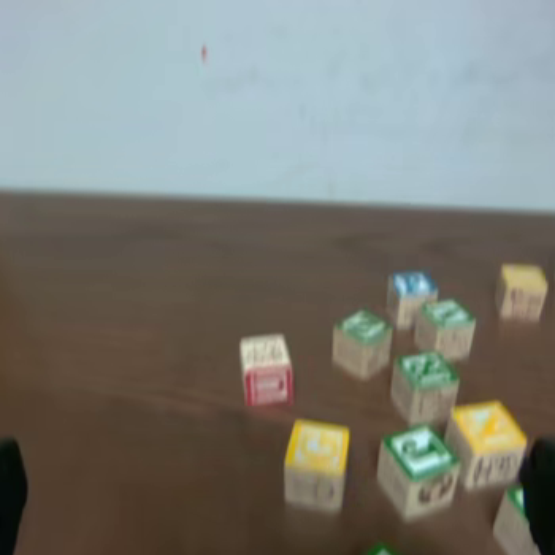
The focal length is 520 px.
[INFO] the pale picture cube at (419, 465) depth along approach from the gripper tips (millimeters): 118
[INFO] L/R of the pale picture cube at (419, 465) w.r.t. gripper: right
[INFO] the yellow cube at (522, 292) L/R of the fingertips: right
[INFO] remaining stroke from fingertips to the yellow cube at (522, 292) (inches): 11.0
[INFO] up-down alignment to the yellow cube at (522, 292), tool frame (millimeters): down: 104
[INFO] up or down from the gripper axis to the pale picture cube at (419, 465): down
